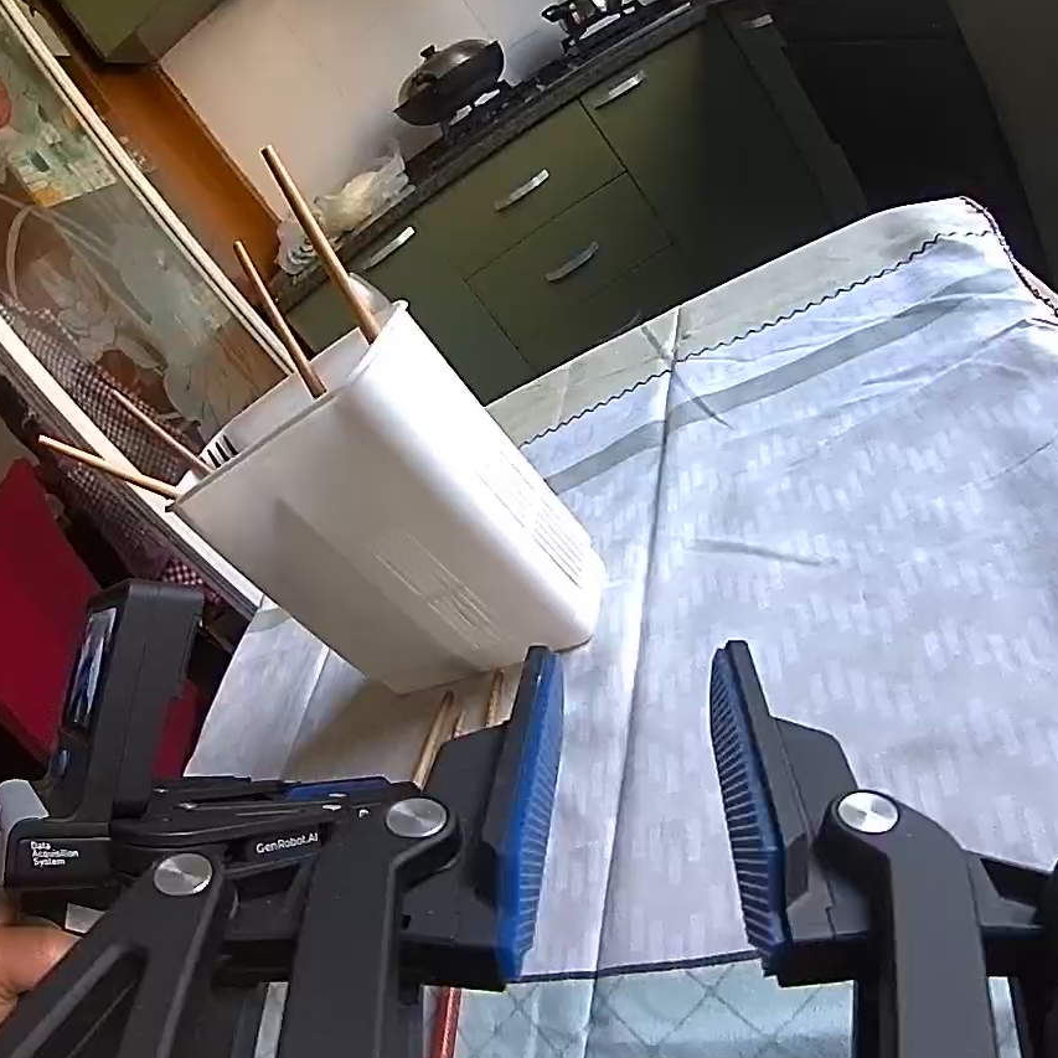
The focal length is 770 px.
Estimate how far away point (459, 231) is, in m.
1.70
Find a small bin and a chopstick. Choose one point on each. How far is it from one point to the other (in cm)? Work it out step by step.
Small bin: pixel (383, 512), depth ≈ 28.5 cm
Chopstick: pixel (364, 316), depth ≈ 26.2 cm
Gap across the image ≈ 7.2 cm
Depth gap = 28.5 − 26.2 = 2.3 cm
Total distance = √(gap across the image² + depth gap²) = √(7.2² + 2.3²) = 7.6 cm
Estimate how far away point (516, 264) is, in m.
1.77
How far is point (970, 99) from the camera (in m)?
0.93
